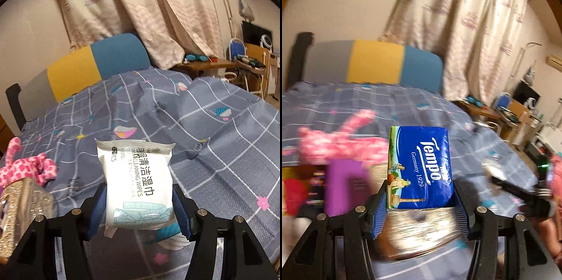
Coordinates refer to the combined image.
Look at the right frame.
Width across the blue Tempo tissue pack at pixel (420, 166), please. Tell me briefly.

Approximately 2 inches.

Camera distance of the blue Tempo tissue pack at pixel (420, 166)? Tell me briefly.

It's about 4 inches away.

From this vantage point, how far off is the glittery gold box at pixel (421, 231)? Tell me briefly.

7 inches, roughly.

